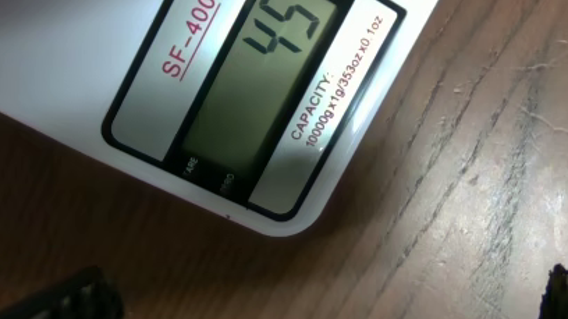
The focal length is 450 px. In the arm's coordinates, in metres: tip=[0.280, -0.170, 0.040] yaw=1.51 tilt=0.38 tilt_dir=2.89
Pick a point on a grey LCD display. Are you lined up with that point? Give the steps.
Grey LCD display: pixel (262, 64)
Spot straight below the gripper: (319, 231)
Offset right in the image: about -0.016 m
Offset up in the image: about 0.051 m
Image right, in the arm's axes = (cos(yaw), sin(yaw)) = (cos(1.51), sin(1.51)) = (0.061, 0.998)
Image up, in the arm's axes = (-sin(yaw), cos(yaw)) = (-0.998, 0.061)
Move = offset right * image right + offset up * image up = -0.016 * (0.061, 0.998) + 0.051 * (-0.998, 0.061) = (-0.052, -0.013) m
Target = tip + move = (0.280, -0.170) + (-0.052, -0.013) = (0.228, -0.183) m
Distance to move = sqrt((-0.052)^2 + (-0.013)^2) = 0.054 m
Lined up (within 0.02 m)? 0.054 >= 0.02, so no
